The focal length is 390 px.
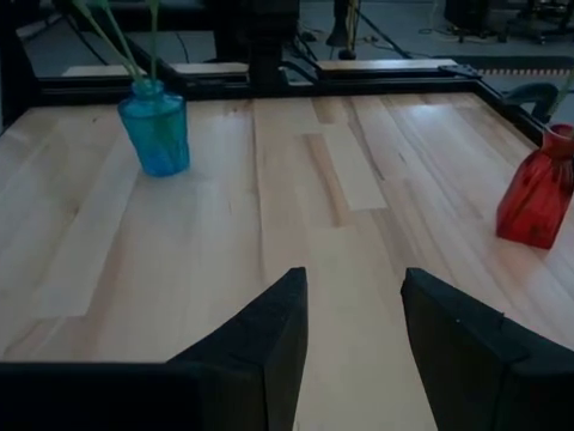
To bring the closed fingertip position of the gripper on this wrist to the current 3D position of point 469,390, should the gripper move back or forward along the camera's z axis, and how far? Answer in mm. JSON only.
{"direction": "back", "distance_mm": 42}

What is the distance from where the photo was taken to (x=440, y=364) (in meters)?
0.077

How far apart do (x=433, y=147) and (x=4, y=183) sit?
513 mm

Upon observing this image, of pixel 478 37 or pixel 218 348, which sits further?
pixel 478 37

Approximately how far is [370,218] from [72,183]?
33.1 cm

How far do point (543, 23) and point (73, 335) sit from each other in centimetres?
513.3

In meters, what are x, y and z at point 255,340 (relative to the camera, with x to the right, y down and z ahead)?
(-0.005, 0.021, 0.065)

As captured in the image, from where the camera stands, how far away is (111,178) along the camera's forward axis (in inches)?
18.07

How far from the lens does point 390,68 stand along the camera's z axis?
2.302ft

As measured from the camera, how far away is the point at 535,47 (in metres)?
3.572

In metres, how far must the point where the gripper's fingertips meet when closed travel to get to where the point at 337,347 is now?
0.190

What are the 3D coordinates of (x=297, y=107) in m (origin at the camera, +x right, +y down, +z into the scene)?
(0.017, -0.169, 0.609)

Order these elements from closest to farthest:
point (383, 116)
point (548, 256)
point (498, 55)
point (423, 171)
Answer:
point (548, 256) < point (423, 171) < point (383, 116) < point (498, 55)

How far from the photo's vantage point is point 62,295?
12.93 inches

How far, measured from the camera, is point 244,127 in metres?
0.555

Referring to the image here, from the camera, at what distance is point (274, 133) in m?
0.542

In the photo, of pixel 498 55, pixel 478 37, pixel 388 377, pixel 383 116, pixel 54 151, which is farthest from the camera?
pixel 478 37

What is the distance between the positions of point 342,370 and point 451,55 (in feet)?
12.386

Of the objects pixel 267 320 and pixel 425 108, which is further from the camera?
pixel 425 108

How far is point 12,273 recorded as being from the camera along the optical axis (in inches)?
13.71

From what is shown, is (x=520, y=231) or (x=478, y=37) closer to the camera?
(x=520, y=231)

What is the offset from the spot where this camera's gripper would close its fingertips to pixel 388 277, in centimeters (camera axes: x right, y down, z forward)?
(6.7, 3.4, 22.4)

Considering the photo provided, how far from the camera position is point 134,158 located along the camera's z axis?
0.494 meters

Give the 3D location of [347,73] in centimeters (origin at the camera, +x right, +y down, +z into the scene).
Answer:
(10.8, -25.2, 68.5)

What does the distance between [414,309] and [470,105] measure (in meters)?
0.619

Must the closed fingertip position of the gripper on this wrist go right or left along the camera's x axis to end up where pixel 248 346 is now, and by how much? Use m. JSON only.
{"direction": "left", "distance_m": 0.027}

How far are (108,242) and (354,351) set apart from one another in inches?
9.70
